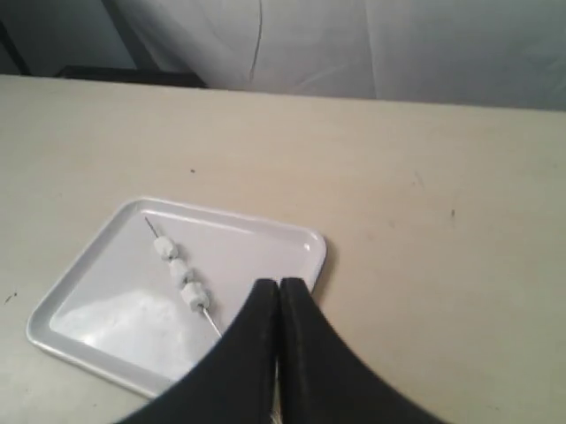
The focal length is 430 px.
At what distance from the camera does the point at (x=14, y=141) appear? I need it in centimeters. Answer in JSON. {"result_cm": 72.3}
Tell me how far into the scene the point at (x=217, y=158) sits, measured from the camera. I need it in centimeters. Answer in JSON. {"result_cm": 57.1}
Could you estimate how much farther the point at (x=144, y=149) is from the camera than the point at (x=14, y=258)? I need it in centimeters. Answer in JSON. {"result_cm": 10.1}
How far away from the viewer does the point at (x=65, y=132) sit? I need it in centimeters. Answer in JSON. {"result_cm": 70.7}
